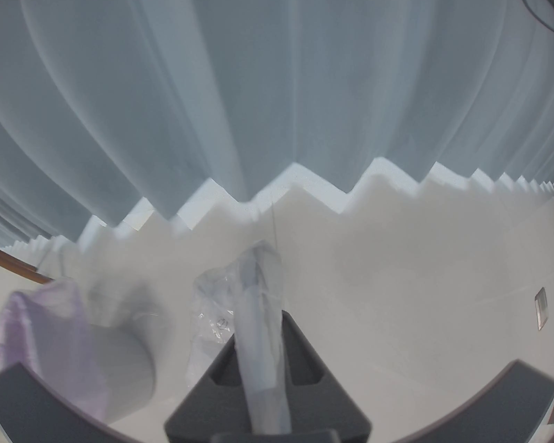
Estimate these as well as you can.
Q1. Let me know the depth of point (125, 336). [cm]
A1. 25.9 centimetres

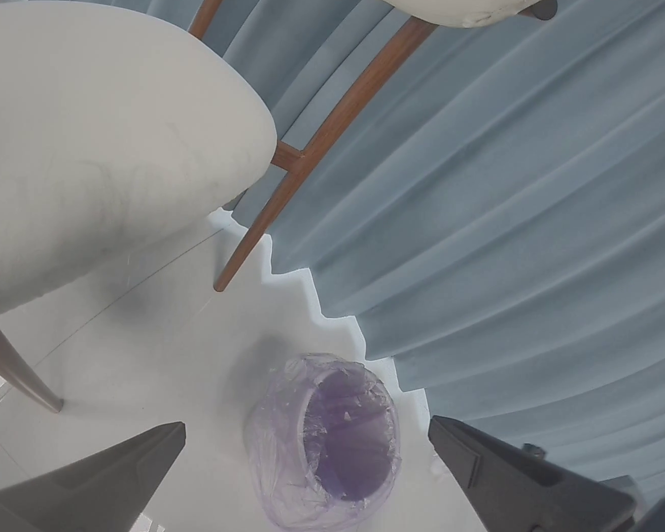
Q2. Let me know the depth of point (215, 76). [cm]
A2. 23.8 centimetres

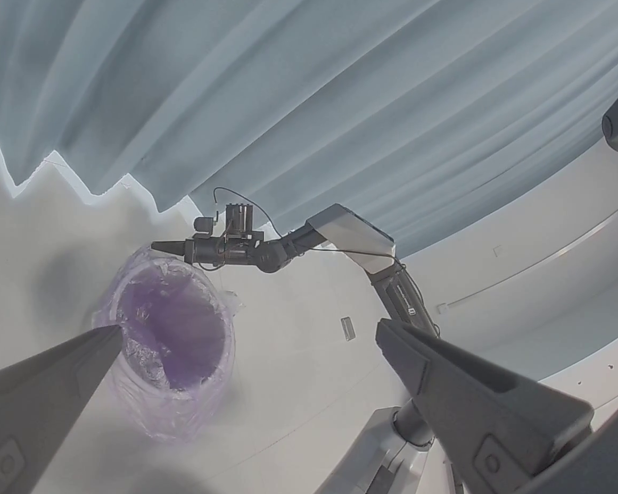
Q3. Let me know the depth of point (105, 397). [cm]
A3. 44.0 centimetres

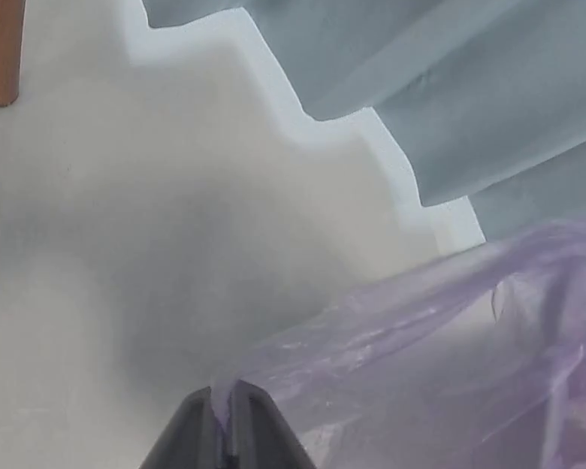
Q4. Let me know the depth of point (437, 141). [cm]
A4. 47.0 centimetres

